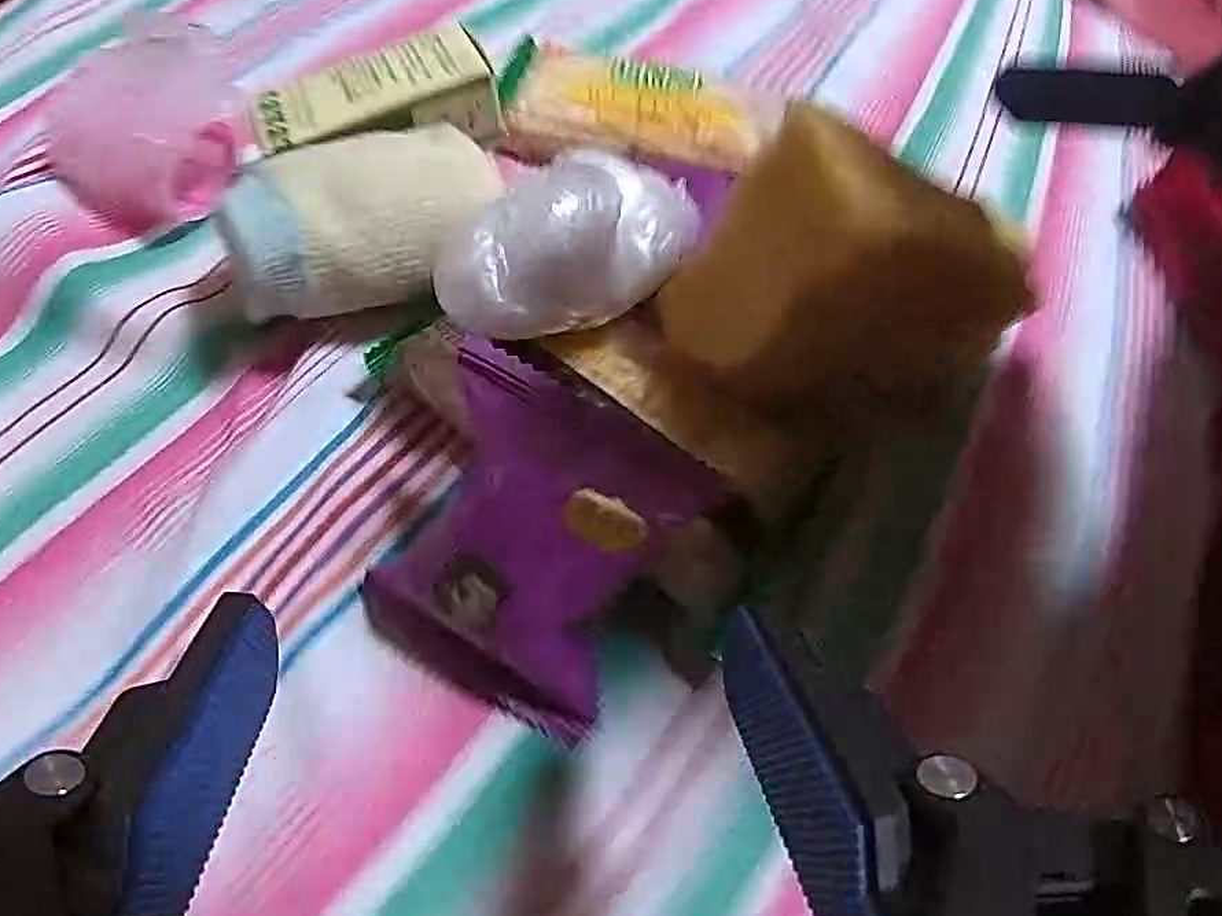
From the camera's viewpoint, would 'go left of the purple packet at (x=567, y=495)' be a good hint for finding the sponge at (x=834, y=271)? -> no
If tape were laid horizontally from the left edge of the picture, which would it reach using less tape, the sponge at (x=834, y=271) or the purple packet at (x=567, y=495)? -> the purple packet
